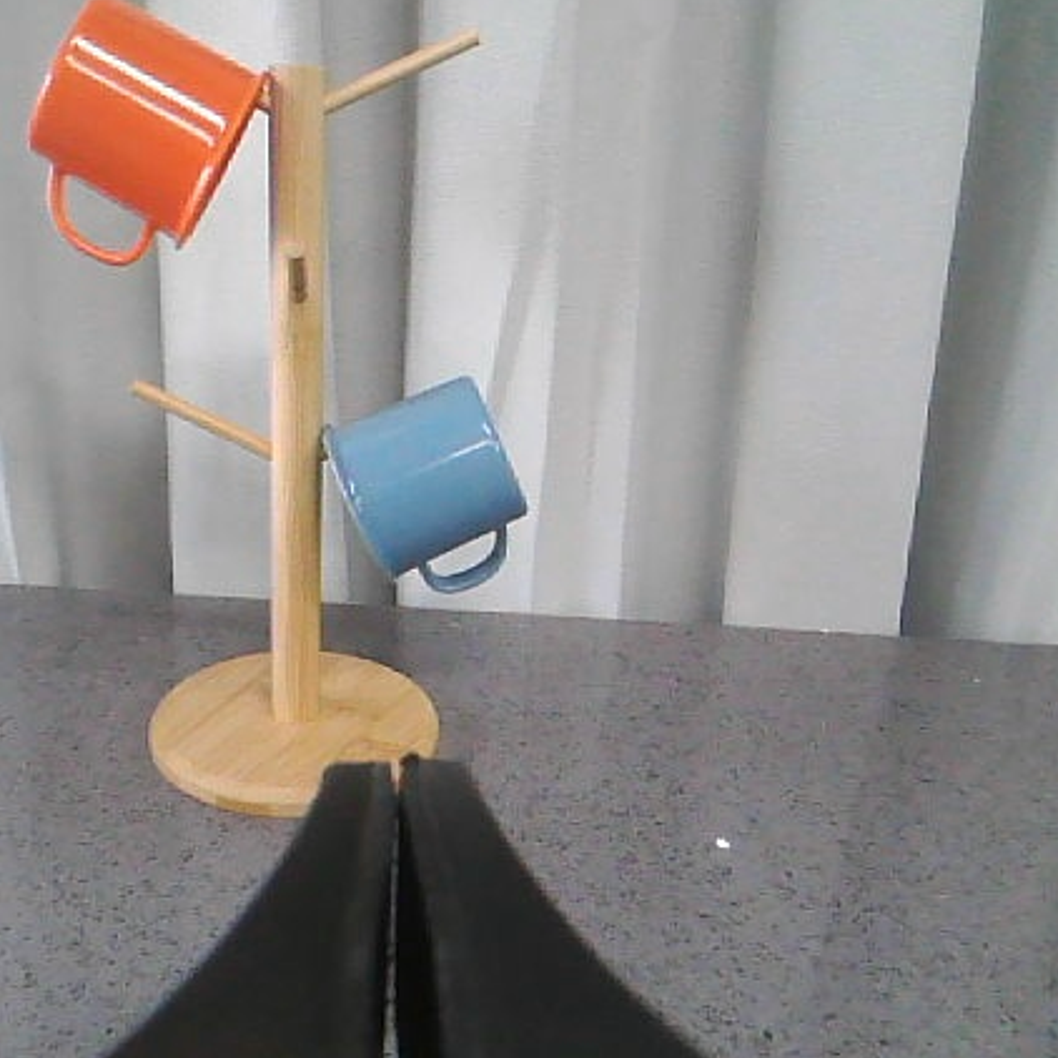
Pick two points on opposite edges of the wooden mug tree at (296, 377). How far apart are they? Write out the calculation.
Physical span: about 29.2 cm
Edge pixels: (271, 814), (314, 66)
Span in pixels = sqrt((314 - 271)^2 + (814 - 66)^2) = 749 px
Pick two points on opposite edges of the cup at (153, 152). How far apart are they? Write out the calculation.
Physical span: about 6.7 cm
Edge pixels: (41, 94), (214, 184)
Span in pixels = sqrt((214 - 41)^2 + (184 - 94)^2) = 195 px
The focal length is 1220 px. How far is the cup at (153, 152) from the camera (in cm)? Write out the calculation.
Depth = focal length * physical span / span in pixels = 1220 * 6.7 / 195 = 41.9 cm
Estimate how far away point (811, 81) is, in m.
0.578
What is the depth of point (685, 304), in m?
0.635
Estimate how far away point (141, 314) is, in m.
0.682
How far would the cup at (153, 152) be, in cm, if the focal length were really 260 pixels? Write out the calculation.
Depth = focal length * physical span / span in pixels = 260 * 6.7 / 195 = 8.9 cm
